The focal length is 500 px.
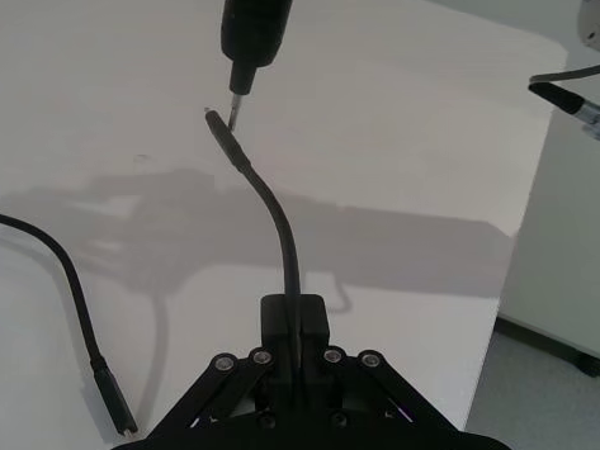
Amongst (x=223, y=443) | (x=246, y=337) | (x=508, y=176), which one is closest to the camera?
(x=223, y=443)

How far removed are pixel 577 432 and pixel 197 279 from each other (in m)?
0.968

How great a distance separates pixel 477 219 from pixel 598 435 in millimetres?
858

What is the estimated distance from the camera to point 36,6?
476 millimetres

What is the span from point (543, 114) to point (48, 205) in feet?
1.436

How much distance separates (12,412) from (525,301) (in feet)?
3.177

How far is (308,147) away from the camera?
387 millimetres

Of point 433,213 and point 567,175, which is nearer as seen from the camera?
point 433,213

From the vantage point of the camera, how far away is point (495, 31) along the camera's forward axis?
0.648 meters

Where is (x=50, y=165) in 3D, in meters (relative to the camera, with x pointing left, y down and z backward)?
(0.159, -0.038, -0.312)

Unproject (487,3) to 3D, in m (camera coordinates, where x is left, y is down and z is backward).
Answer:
(-0.261, -0.309, -0.728)

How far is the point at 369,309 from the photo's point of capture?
27.5cm

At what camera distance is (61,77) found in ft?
1.292

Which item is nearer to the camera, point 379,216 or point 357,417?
point 357,417

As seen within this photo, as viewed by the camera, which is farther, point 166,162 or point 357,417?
point 166,162

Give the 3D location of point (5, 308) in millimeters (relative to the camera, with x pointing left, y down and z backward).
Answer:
(141, 40, -229)

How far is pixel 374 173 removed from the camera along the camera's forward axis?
0.374 metres

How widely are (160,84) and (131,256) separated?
0.675ft

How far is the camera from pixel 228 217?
12.35 inches

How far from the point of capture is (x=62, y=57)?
0.418m

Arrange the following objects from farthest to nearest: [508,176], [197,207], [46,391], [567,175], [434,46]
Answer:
1. [567,175]
2. [434,46]
3. [508,176]
4. [197,207]
5. [46,391]

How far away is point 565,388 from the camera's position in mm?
1022

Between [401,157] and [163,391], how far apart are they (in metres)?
0.258
